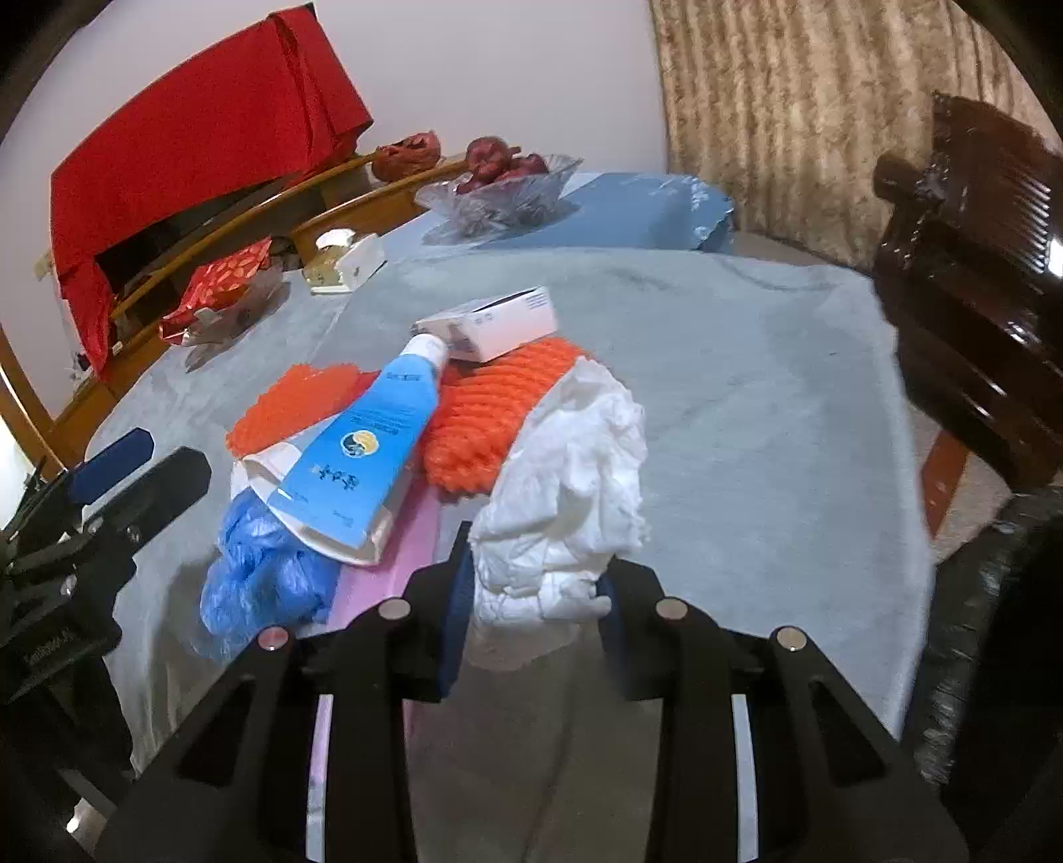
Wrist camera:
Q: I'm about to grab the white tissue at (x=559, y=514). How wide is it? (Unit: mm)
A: approximately 33 mm
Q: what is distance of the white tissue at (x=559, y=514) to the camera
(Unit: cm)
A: approximately 9 cm
